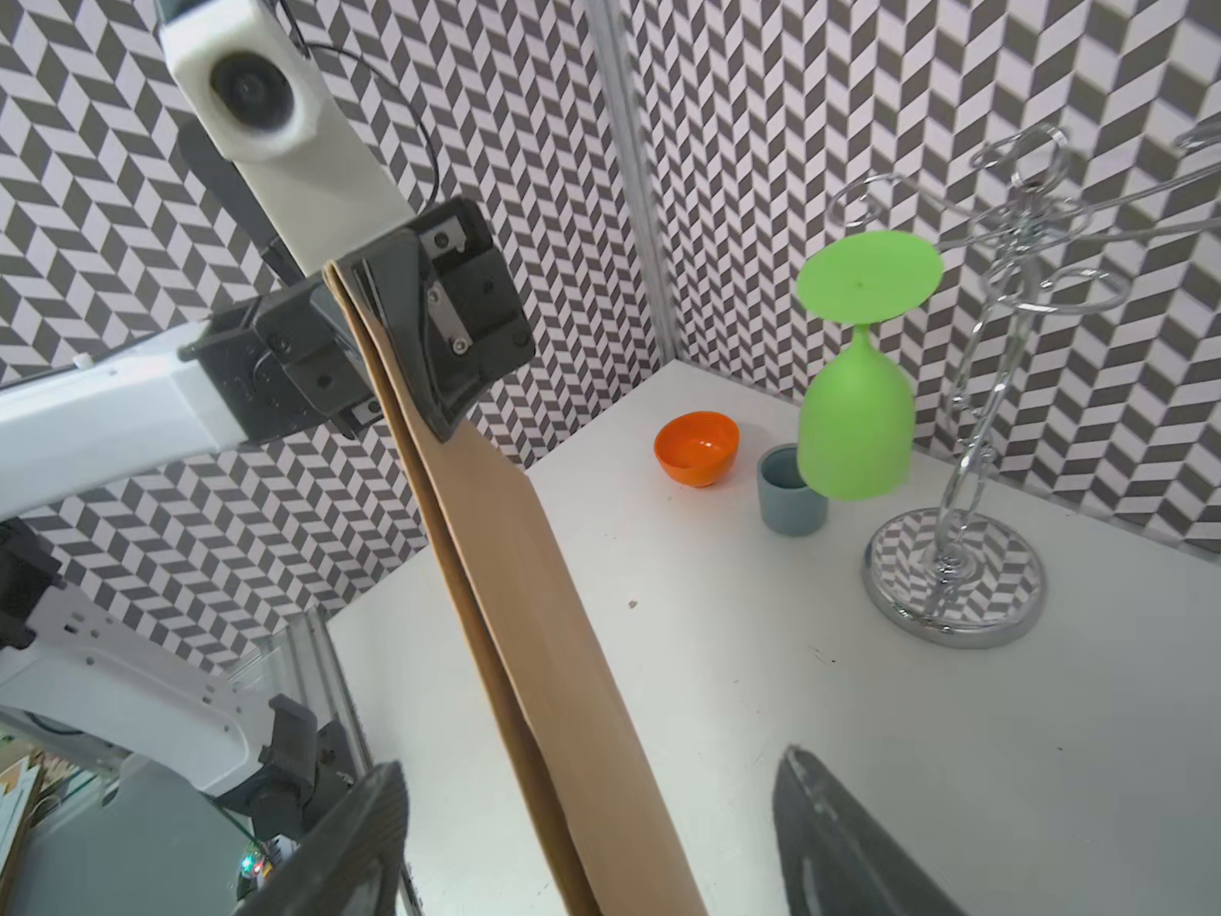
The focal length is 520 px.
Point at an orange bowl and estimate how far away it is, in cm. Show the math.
Location: (697, 447)
Edges: (654, 449), (737, 449)
Span in the image = 737 - 654 = 83 px
Actual span ≈ 10.8 cm
Distance from the camera = focal length * actual span / span in the image = 520 * 10.8 / 83 = 67.7 cm
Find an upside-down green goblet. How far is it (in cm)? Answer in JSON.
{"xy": [857, 432], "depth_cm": 37.1}
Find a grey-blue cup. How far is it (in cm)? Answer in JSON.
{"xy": [790, 495], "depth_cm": 55.2}
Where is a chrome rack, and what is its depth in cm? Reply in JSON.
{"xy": [954, 584], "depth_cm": 48.0}
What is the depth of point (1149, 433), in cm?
43.2
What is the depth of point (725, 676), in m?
0.503
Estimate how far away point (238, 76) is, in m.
0.162
